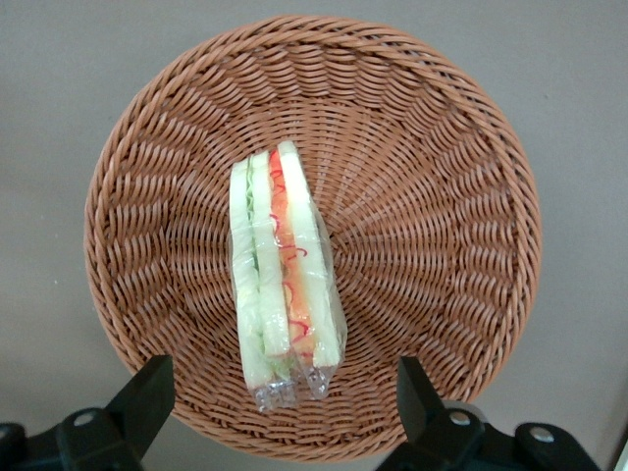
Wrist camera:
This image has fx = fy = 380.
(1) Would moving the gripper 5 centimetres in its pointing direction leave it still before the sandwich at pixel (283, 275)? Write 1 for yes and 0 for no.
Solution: 0
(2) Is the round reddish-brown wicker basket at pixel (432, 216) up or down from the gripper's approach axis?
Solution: up
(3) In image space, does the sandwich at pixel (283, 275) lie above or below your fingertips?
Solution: above
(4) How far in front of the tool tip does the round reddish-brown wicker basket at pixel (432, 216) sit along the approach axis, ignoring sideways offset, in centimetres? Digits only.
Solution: 12.3
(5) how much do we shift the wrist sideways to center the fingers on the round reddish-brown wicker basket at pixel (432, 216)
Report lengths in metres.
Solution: right by 0.097
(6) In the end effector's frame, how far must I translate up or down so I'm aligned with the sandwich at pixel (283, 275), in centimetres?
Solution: up by 2.8
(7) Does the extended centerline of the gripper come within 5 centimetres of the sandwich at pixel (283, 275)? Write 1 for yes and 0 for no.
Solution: 1
